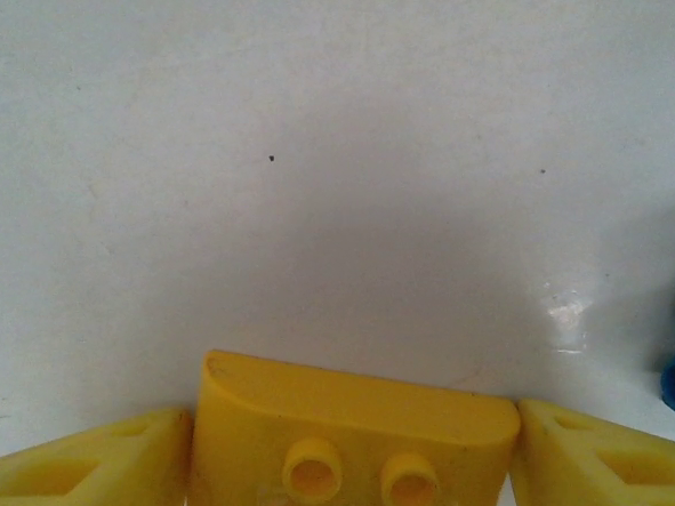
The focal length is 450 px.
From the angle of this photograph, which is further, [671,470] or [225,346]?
[225,346]

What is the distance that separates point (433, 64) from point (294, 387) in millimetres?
62

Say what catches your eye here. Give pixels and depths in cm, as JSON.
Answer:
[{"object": "yellow lego", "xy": [352, 414], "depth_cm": 7.5}]

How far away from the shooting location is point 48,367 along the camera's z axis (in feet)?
0.295

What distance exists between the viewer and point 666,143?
0.081m

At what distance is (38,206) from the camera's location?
0.084 meters

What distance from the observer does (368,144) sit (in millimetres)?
81

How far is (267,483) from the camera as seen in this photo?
7.4 centimetres

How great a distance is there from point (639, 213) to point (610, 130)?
0.65 inches

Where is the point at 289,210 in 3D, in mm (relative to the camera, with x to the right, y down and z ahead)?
(-9, -8, 84)

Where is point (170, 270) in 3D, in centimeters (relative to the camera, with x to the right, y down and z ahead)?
(-3.2, 0.3, 8.6)

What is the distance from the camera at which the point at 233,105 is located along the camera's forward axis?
80 mm

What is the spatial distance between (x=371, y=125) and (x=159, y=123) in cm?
3.8

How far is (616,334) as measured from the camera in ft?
0.289

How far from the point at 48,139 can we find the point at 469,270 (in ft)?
0.267

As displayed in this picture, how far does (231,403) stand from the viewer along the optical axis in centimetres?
7.4
